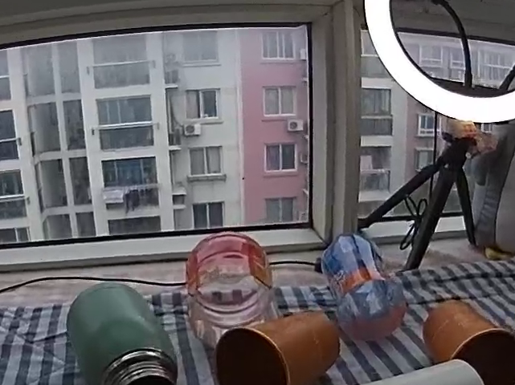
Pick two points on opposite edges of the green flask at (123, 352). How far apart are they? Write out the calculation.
Physical span: about 7.2 cm
Endpoints: (82, 374), (165, 332)
Span in pixels = sqrt((165 - 82)^2 + (374 - 332)^2) = 93 px
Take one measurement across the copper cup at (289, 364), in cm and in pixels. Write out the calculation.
Physical span: about 9.9 cm
Endpoints: (218, 381), (338, 353)
Span in pixels = sqrt((338 - 218)^2 + (381 - 353)^2) = 123 px
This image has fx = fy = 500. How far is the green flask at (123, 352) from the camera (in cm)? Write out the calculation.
Depth = focal length * physical span / span in pixels = 500 * 7.2 / 93 = 38.7 cm
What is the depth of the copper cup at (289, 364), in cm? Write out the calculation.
Depth = focal length * physical span / span in pixels = 500 * 9.9 / 123 = 40.2 cm
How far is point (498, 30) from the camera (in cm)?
56.1
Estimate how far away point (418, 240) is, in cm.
56.8
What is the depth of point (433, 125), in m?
0.65
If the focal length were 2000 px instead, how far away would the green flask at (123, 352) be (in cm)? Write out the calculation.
Depth = focal length * physical span / span in pixels = 2000 * 7.2 / 93 = 154.8 cm
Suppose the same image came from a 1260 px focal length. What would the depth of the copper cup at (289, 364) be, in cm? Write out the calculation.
Depth = focal length * physical span / span in pixels = 1260 * 9.9 / 123 = 101.4 cm
